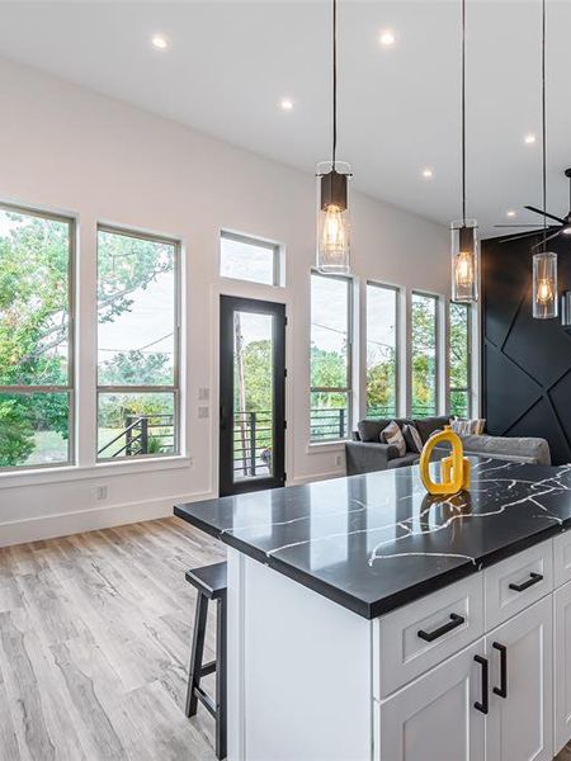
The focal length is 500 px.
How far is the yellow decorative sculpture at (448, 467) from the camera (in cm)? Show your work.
Edge pixels: (448, 426), (447, 497)
Actual span: about 28.1 cm
Span in pixels = sqrt((448 - 447)^2 + (497 - 426)^2) = 71 px
Distance from the camera = focal length * actual span / span in pixels = 500 * 28.1 / 71 = 197.9 cm
